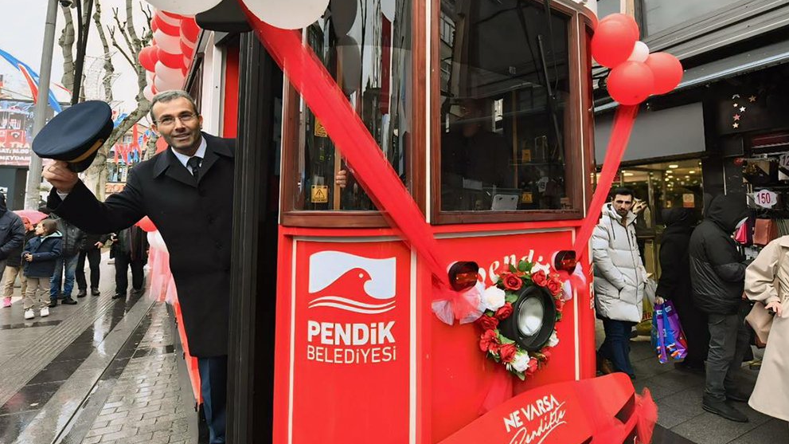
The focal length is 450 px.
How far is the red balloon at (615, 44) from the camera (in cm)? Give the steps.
Edge pixels: (614, 13), (614, 67)
Physical size ≈ 32.8 cm
Size in pixels = 67 − 13 = 54 px
Depth = focal length × physical size / size in pixels = 450 × 32.8 / 54 = 273.3 cm
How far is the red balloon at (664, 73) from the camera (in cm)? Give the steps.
Edge pixels: (662, 52), (662, 94)
Physical size ≈ 27.6 cm
Size in pixels = 94 − 52 = 42 px
Depth = focal length × physical size / size in pixels = 450 × 27.6 / 42 = 295.7 cm
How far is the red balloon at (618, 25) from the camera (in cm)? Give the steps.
Edge pixels: (598, 22), (639, 33)
Physical size ≈ 26.0 cm
Size in pixels = √((639 − 598)² + (33 − 22)²) = 42 px
Depth = focal length × physical size / size in pixels = 450 × 26.0 / 42 = 278.6 cm
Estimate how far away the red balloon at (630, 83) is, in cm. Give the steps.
Edge pixels: (606, 83), (654, 83)
Physical size ≈ 29.0 cm
Size in pixels = 654 − 606 = 48 px
Depth = focal length × physical size / size in pixels = 450 × 29.0 / 48 = 271.9 cm
